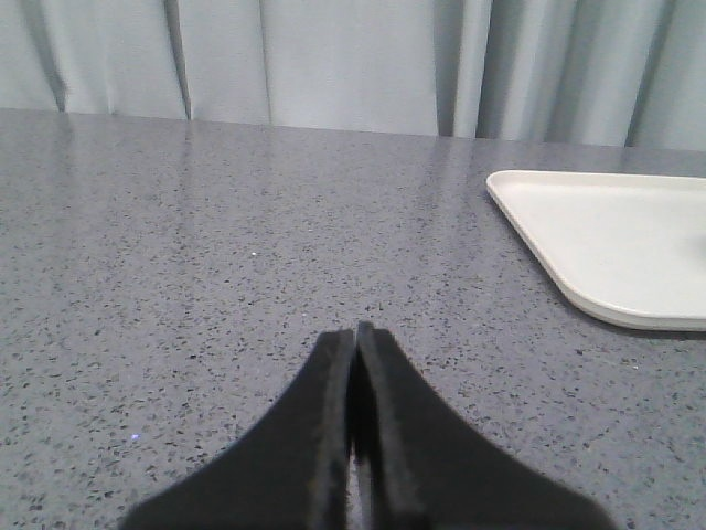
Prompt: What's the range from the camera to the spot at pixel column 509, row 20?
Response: 55.7 centimetres

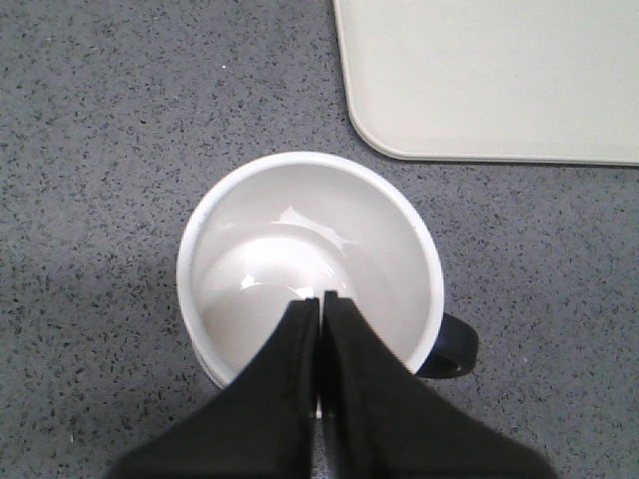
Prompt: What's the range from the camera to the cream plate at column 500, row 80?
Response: 34.2 centimetres

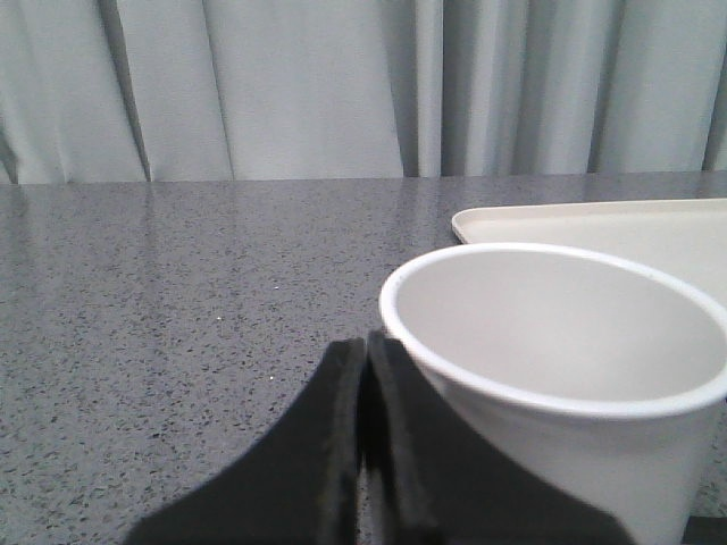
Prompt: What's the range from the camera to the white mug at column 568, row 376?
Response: 17.3 centimetres

